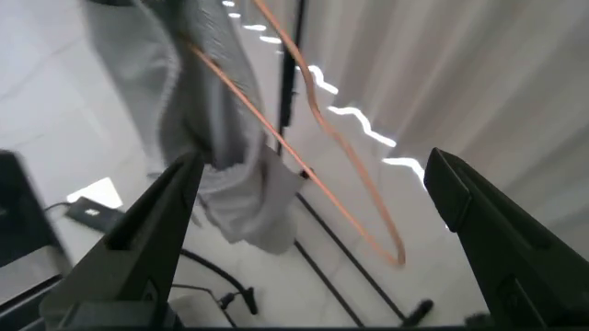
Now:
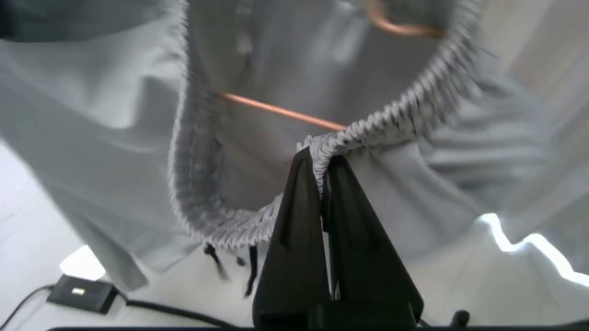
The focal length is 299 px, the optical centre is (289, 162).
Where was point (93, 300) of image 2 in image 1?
[102, 222]
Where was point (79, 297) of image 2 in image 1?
[91, 217]
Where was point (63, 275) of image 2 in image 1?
[81, 196]
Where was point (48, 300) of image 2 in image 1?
[66, 214]
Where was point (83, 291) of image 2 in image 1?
[96, 213]
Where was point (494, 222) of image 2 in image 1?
hidden
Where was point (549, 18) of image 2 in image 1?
[568, 47]
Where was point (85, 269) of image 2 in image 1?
[100, 195]
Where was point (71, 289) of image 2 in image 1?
[86, 209]
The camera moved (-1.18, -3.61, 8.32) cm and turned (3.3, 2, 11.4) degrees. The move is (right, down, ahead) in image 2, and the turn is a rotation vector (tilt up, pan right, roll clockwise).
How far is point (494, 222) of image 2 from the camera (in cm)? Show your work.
Match in image 1: hidden, so can't triangulate
Depth ≈ 118.3 cm
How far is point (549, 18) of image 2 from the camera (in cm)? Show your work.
Match in image 1: (568, 47)
Lens distortion: too large to triangulate
Depth ≈ 72.6 cm
